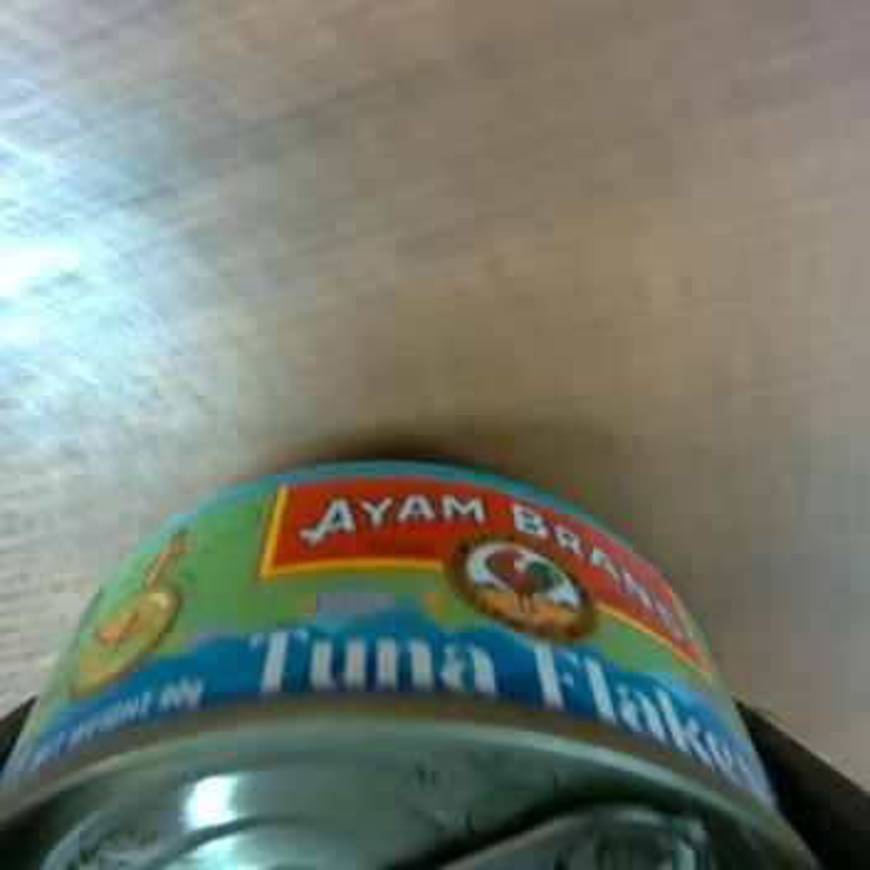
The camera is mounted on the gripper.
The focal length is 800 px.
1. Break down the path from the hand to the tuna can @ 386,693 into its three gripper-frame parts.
0.0 cm right / 3.1 cm up / 2.7 cm back
